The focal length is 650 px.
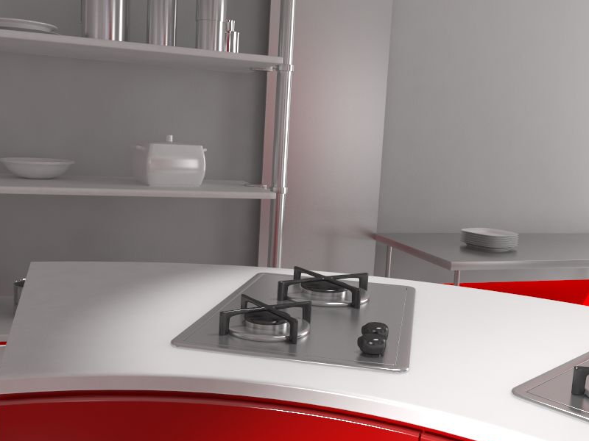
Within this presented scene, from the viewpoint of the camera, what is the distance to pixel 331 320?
96 centimetres

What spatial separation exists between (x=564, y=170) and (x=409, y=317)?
117 inches

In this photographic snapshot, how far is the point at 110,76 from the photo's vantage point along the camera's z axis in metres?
2.80

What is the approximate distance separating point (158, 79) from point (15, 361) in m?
2.26

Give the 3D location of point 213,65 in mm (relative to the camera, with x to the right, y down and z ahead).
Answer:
(-332, -634, 2670)

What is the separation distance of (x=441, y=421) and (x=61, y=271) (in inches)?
31.3

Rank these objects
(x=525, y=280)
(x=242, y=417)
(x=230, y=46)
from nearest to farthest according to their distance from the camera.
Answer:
(x=242, y=417) < (x=230, y=46) < (x=525, y=280)

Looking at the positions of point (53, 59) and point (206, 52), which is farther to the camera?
point (53, 59)

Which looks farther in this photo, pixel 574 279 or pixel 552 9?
pixel 574 279

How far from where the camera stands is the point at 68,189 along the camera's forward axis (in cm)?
226

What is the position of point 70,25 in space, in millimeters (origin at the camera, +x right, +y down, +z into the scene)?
(-927, -809, 2716)

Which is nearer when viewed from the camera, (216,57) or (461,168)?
(216,57)

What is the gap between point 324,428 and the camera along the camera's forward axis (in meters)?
0.72

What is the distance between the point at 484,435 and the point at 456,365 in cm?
17

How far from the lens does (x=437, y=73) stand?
3.28 m

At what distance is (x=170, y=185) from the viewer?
252cm

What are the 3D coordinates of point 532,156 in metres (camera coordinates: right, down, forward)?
(1.31, -0.35, 3.54)

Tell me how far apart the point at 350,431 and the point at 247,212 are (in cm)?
239

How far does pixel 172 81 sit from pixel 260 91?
1.31 ft

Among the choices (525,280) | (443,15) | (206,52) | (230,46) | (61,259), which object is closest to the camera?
(206,52)

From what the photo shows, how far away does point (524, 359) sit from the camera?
2.78ft

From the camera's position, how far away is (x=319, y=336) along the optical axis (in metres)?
0.88

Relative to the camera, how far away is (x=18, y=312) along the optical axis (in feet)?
3.10
